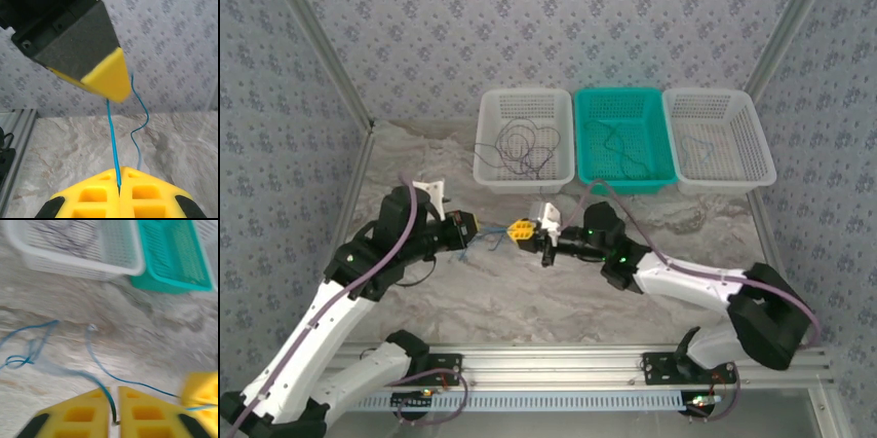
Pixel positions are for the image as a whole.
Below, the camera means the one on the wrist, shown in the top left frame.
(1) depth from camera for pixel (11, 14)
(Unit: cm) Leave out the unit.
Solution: 10.7
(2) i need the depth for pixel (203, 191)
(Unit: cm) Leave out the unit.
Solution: 36.9
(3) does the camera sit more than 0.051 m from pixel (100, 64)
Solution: yes
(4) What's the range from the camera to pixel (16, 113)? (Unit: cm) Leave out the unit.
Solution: 60.5
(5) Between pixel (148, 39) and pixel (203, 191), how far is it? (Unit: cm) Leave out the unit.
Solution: 46.7
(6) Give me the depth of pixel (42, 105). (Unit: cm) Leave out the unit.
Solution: 63.9
